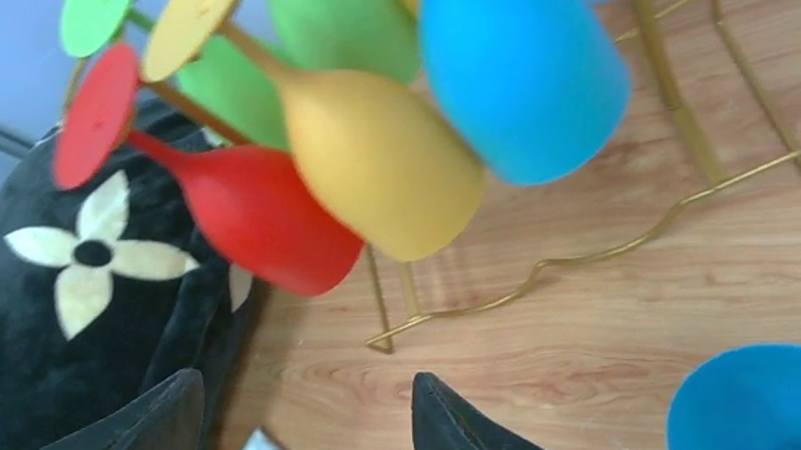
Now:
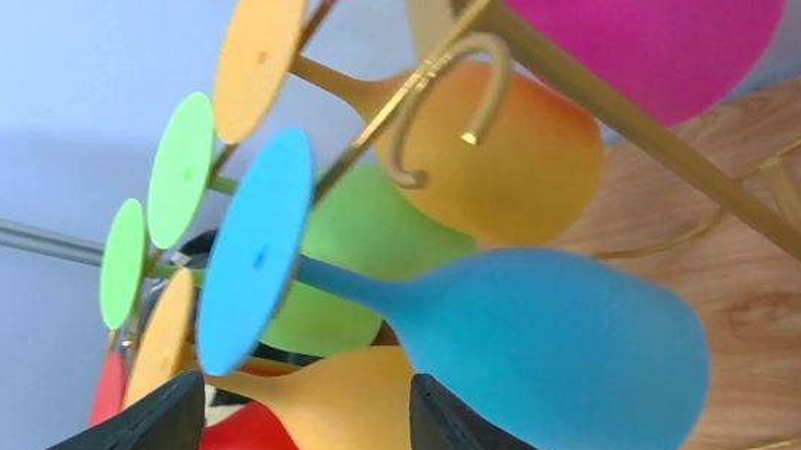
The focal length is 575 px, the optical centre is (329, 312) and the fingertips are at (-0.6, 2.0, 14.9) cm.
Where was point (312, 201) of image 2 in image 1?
out of view
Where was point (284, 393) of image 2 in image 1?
[294, 76]
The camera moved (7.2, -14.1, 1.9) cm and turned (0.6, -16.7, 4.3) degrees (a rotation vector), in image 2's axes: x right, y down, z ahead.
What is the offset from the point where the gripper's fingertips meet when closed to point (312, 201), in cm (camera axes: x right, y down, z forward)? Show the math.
Match in image 1: out of view, so can't triangulate
Estimated depth ≈ 14.2 cm
Right of the camera = (x - centre x) · depth / focal length = (312 - 329) · 14.2 / 575 = -0.4 cm
Down from the camera = (y - centre y) · depth / focal length = (201 - 312) · 14.2 / 575 = -2.7 cm
From the fingertips = (right, down, depth) - fingertips = (-0.4, -2.7, 14.2) - (-0.6, 2.0, 14.9) = (0.2, -4.7, -0.7) cm
Between the fingers? no
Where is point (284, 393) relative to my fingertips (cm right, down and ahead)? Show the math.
Match in image 1: (294, 76)
Lens distortion: small
Corrected for the turn = (294, 76) rotated by (-0.6, 16.7, -4.3) degrees = (446, 75)
Parallax in y = 75 - 393 = -318 px
Pixels from centre = 75 - 312 = -237 px
Depth = (focal length · move down - pixels from centre · move ahead) / parallax = (575 · (-14.1) - (-237) · 1.9) / (-318) = (-8107.5 - (-450.3)) / (-318) = -7657.2 / (-318) = 24.1 cm
Right of the camera = (x - centre x) · depth / focal length = (284 - 329) · 24.1 / 575 = -1.9 cm
Down from the camera = (y - centre y) · depth / focal length = (393 - 312) · 24.1 / 575 = 3.4 cm
From the fingertips = (right, down, depth) - fingertips = (-1.9, 3.4, 24.1) - (-0.6, 2.0, 14.9) = (-1.3, 1.4, 9.2) cm
Between the fingers? no
